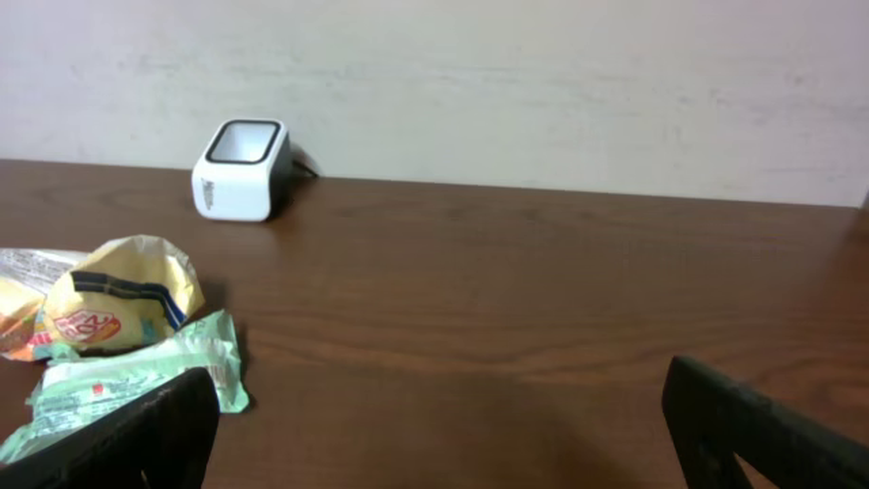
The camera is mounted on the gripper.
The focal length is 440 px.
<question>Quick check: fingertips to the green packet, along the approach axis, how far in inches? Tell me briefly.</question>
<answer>Around 4.9 inches to go.</answer>
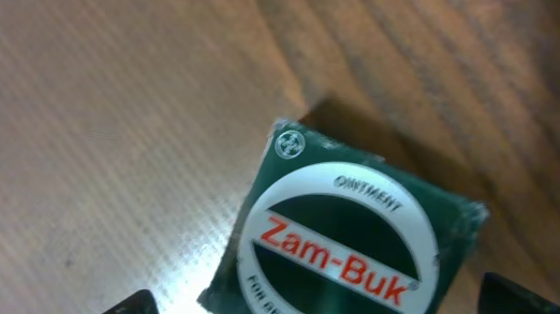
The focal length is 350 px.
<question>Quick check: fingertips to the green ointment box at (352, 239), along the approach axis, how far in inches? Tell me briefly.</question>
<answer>Around 0.4 inches to go.</answer>
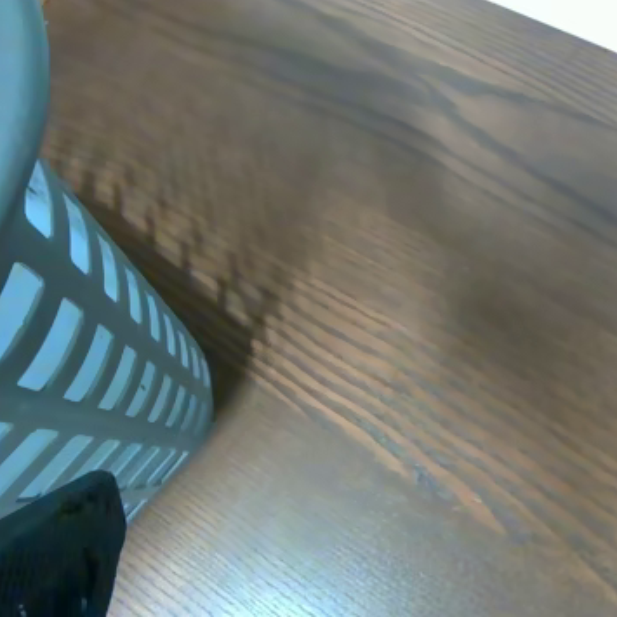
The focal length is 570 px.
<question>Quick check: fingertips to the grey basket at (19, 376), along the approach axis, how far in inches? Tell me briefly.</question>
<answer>Around 2.0 inches to go.</answer>
